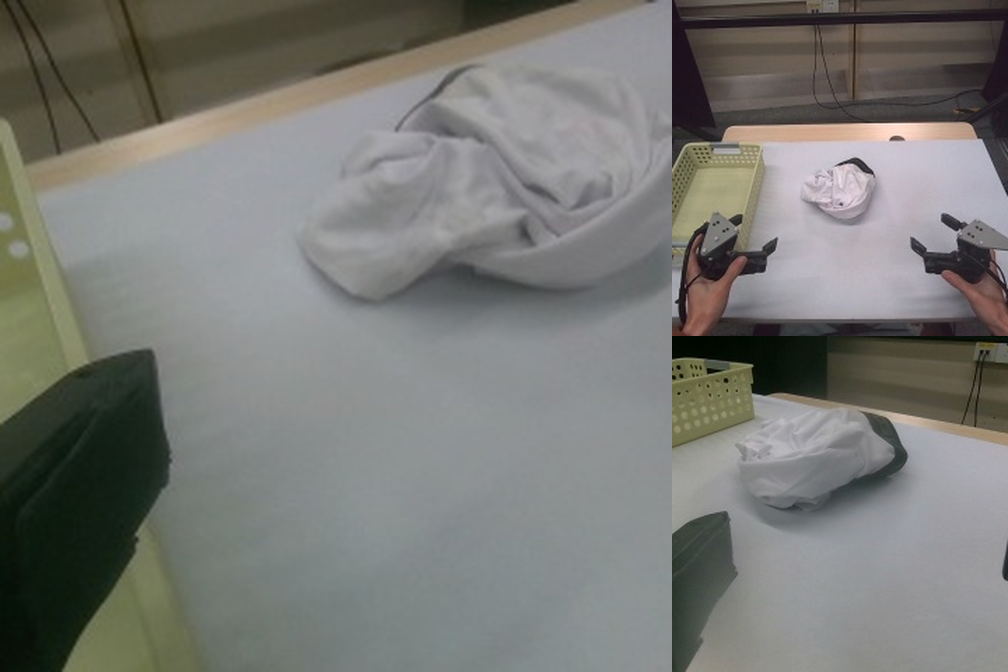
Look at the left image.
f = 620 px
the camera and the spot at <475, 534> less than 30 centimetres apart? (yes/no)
Yes
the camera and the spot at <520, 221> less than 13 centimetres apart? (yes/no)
No
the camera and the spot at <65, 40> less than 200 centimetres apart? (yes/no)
Yes
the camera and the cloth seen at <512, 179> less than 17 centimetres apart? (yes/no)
No
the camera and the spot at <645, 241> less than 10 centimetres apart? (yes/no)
No
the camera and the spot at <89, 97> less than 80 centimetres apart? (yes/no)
No
